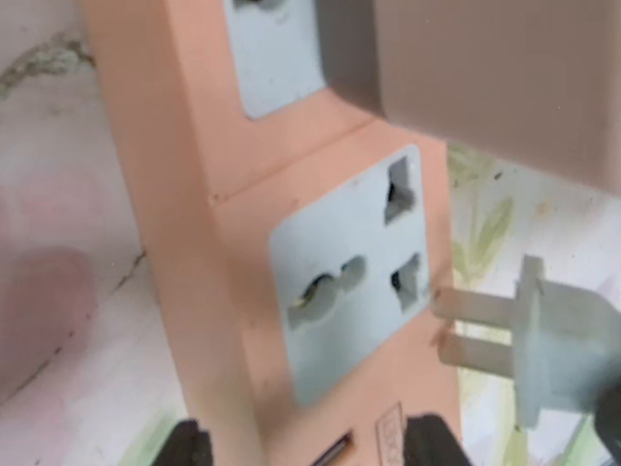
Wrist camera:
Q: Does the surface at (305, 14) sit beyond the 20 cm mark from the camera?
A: No.
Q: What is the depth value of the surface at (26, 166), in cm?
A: 9.5 cm.
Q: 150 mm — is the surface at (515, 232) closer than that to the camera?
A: No.
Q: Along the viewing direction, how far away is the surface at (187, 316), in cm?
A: 11.0 cm.
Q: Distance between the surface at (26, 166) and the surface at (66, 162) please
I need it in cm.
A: 0.6 cm.
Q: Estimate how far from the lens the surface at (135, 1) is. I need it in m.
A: 0.073 m.
